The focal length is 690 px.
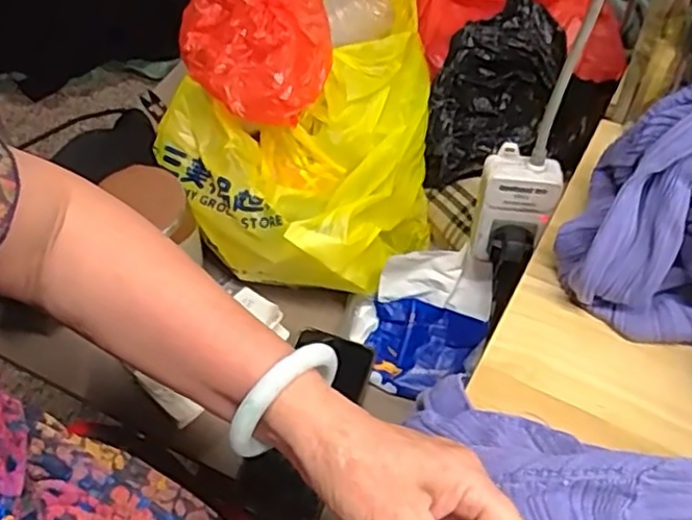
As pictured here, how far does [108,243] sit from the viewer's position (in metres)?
0.364

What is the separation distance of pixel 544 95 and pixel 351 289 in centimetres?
27.6

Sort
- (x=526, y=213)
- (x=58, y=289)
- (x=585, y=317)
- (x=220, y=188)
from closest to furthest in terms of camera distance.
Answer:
(x=58, y=289), (x=585, y=317), (x=526, y=213), (x=220, y=188)

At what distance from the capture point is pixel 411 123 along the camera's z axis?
702 millimetres

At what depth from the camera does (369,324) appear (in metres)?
0.659

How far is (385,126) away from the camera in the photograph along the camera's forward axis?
0.683 m

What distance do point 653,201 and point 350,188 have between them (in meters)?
0.280

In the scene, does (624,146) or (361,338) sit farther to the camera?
(361,338)

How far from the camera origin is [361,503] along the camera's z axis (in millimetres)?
308

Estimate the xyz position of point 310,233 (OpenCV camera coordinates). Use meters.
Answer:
(-0.032, -0.023, 0.603)

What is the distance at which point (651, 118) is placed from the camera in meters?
0.455

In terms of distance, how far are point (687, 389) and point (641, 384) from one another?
0.088 feet

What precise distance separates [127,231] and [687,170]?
33.0cm

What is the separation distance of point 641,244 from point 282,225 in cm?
27.9

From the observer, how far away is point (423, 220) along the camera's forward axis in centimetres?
72.8

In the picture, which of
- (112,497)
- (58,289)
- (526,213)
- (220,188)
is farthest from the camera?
(220,188)

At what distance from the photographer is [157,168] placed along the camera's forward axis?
66.8 cm

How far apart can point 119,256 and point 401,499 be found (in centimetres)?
18.8

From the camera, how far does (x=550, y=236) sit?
0.522 m

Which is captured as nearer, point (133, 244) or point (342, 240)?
point (133, 244)

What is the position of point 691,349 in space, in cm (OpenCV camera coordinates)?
(22.1, 5.8, 46.5)

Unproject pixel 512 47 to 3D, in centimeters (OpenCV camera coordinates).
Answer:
(16.7, -21.5, 71.5)
